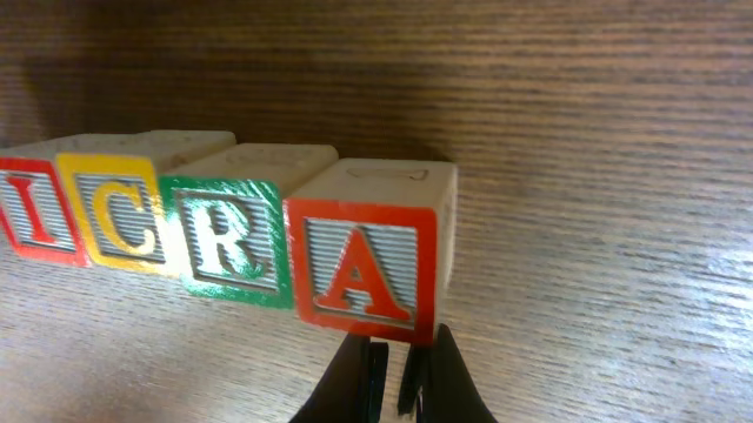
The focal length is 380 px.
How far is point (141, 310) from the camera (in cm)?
15.2
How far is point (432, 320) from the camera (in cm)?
7.3
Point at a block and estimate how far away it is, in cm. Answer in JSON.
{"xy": [226, 192], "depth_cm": 7.7}
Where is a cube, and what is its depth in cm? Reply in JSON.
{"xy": [108, 178], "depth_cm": 8.7}
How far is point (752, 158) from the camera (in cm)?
7.4
